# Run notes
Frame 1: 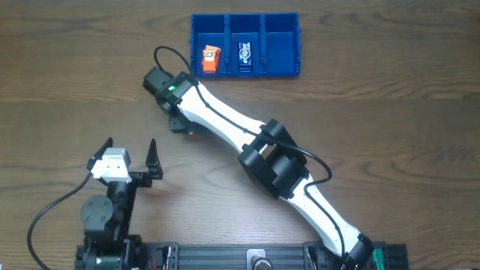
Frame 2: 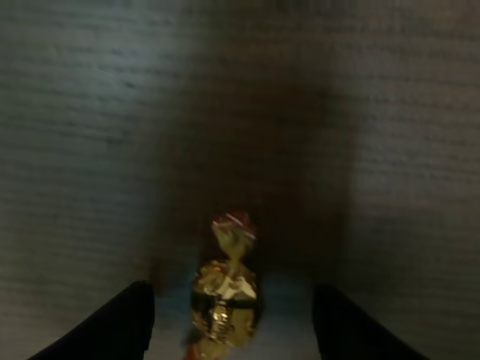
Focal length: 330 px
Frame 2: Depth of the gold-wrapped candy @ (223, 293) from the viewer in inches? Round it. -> 3 inches
